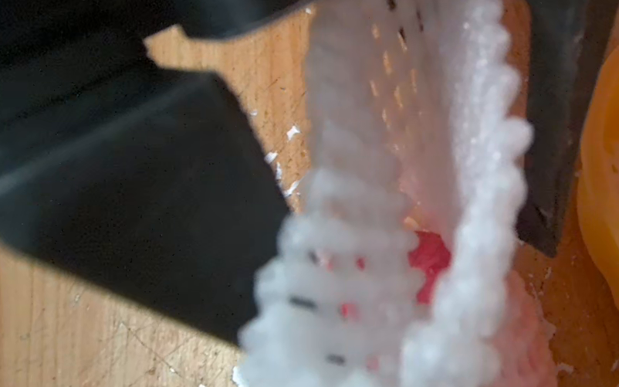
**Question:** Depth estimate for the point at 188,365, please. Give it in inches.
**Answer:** 8.6 in.

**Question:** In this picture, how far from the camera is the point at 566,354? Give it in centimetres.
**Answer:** 18.0 cm.

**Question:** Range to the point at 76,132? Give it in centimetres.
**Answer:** 6.9 cm.

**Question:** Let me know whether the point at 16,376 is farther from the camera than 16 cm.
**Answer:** Yes.

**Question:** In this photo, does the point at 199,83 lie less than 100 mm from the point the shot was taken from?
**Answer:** Yes.

